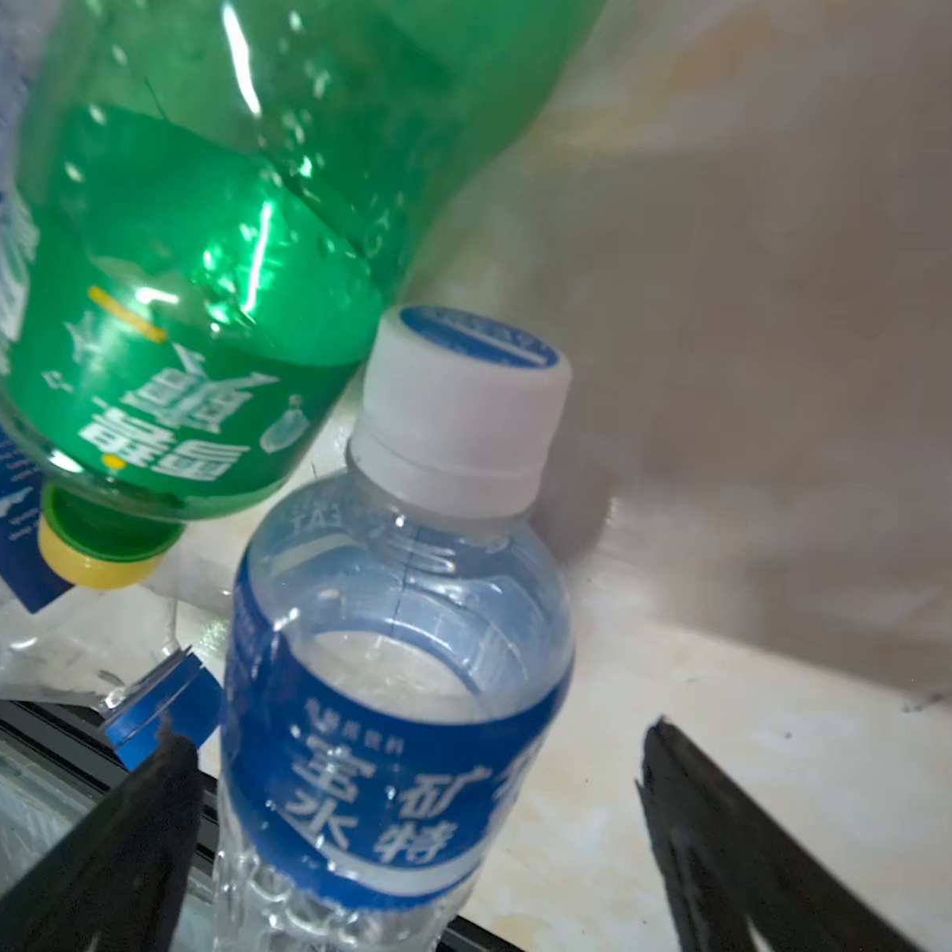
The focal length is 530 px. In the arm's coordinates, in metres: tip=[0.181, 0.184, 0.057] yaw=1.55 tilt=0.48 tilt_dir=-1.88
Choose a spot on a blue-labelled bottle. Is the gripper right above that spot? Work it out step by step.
Blue-labelled bottle: at (385, 676)
Where the gripper would land: (412, 757)
Offset right in the image: about 0.001 m
Offset up in the image: about 0.026 m
Image right, in the arm's axes = (cos(yaw), sin(yaw)) = (cos(1.55), sin(1.55)) = (0.021, 1.000)
Image up, in the arm's axes = (-sin(yaw), cos(yaw)) = (-1.000, 0.021)
Move = offset right * image right + offset up * image up = 0.001 * (0.021, 1.000) + 0.026 * (-1.000, 0.021) = (-0.026, 0.002) m
New position = tip + move = (0.181, 0.184) + (-0.026, 0.002) = (0.155, 0.186) m
Length of the move = sqrt((-0.026)^2 + 0.002^2) = 0.026 m
Lined up (within 0.02 m)? 0.026 >= 0.02, so no
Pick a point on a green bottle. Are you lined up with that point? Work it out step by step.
Green bottle: at (247, 147)
Where the gripper would land: (412, 757)
Offset right in the image: about -0.018 m
Offset up in the image: about 0.091 m
Image right, in the arm's axes = (cos(yaw), sin(yaw)) = (cos(1.55), sin(1.55)) = (0.021, 1.000)
Image up, in the arm's axes = (-sin(yaw), cos(yaw)) = (-1.000, 0.021)
Move = offset right * image right + offset up * image up = -0.018 * (0.021, 1.000) + 0.091 * (-1.000, 0.021) = (-0.091, -0.016) m
New position = tip + move = (0.181, 0.184) + (-0.091, -0.016) = (0.090, 0.168) m
Length of the move = sqrt((-0.091)^2 + (-0.016)^2) = 0.092 m
Lined up (within 0.02 m)? 0.092 >= 0.02, so no
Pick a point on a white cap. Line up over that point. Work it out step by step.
White cap: at (465, 394)
Where the gripper would land: (412, 757)
Offset right in the image: about 0.007 m
Offset up in the image: about 0.062 m
Image right, in the arm's axes = (cos(yaw), sin(yaw)) = (cos(1.55), sin(1.55)) = (0.021, 1.000)
Image up, in the arm's axes = (-sin(yaw), cos(yaw)) = (-1.000, 0.021)
Move = offset right * image right + offset up * image up = 0.007 * (0.021, 1.000) + 0.062 * (-1.000, 0.021) = (-0.062, 0.008) m
New position = tip + move = (0.181, 0.184) + (-0.062, 0.008) = (0.119, 0.192) m
Length of the move = sqrt((-0.062)^2 + 0.008^2) = 0.063 m
Lined up before the move (within 0.02 m)? 0.063 >= 0.02, so no
